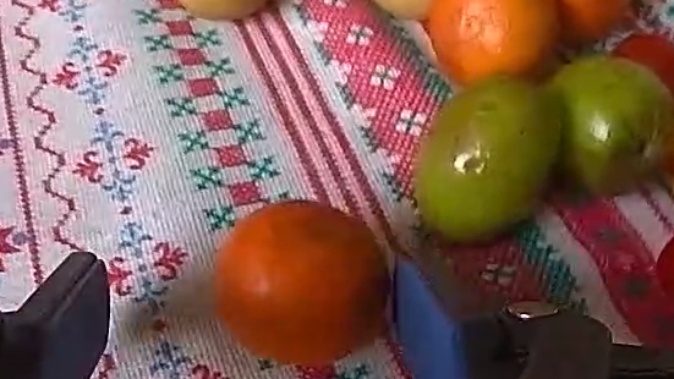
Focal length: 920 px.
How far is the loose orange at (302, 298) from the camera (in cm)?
16.7
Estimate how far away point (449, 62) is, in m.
0.209
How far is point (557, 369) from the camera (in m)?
0.087
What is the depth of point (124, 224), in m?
0.189
